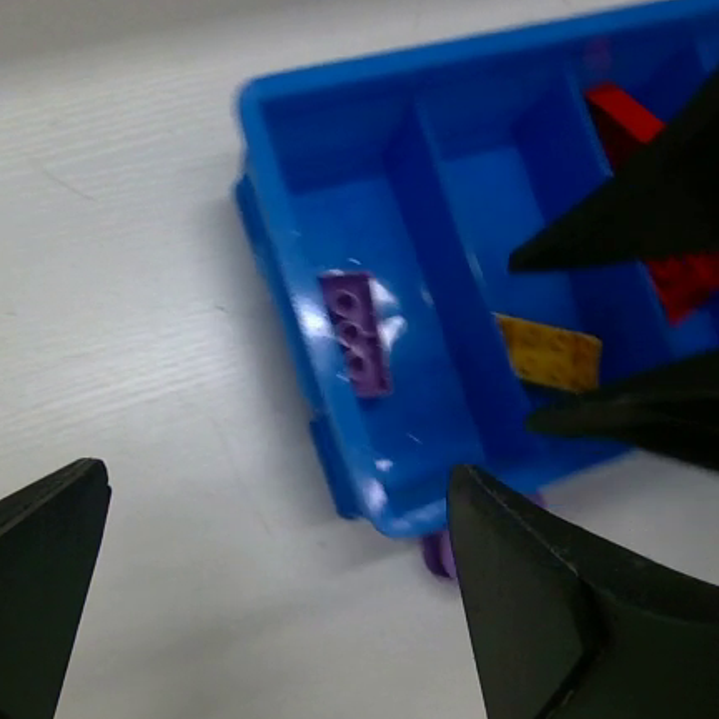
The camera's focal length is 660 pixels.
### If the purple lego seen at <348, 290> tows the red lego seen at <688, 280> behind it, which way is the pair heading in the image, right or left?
left

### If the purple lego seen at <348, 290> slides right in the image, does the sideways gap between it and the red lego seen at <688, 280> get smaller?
yes

